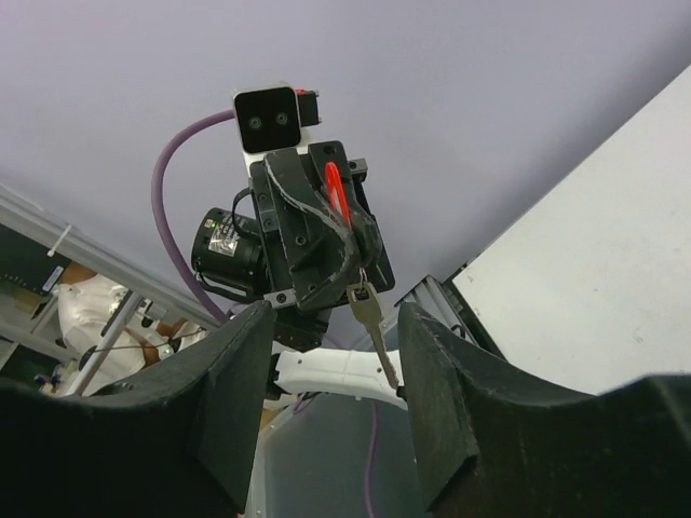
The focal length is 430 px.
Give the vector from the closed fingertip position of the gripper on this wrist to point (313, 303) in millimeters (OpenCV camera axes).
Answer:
(-13, 6, 77)

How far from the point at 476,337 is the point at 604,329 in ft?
0.615

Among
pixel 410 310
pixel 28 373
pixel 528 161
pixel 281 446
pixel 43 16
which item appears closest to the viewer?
pixel 410 310

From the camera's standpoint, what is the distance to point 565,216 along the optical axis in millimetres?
652

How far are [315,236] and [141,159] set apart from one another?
47.2 centimetres

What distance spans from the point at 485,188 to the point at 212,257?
0.549m

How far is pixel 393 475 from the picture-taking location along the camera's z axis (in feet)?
2.049

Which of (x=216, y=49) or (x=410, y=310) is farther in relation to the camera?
(x=216, y=49)

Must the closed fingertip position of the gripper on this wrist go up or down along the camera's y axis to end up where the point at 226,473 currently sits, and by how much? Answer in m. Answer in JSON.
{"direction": "down", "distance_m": 0.025}

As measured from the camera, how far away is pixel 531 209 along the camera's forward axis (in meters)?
0.714

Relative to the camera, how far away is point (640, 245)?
0.535 m

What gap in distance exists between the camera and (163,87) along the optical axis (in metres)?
0.556

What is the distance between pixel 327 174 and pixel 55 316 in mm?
2968

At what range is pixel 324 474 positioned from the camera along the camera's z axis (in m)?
0.733

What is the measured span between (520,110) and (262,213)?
56.8cm

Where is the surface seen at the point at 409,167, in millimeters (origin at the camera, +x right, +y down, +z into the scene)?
(107, -145, 686)

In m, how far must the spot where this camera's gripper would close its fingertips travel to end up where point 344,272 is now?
0.040

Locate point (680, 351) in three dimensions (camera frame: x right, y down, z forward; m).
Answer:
(0.354, 0.099, 0.441)

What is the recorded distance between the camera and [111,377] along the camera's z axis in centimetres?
135.8

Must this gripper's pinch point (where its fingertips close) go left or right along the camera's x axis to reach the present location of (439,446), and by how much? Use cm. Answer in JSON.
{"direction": "right", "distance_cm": 2.3}

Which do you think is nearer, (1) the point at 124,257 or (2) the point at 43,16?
(2) the point at 43,16

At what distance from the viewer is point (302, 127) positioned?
30.2cm

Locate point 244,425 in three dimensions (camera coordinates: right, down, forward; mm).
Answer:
(-24, 41, 103)

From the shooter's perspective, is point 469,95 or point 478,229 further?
point 478,229

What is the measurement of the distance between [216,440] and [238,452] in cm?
1.9

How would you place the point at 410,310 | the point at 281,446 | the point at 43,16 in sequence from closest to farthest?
the point at 410,310 → the point at 43,16 → the point at 281,446

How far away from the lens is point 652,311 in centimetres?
48.2
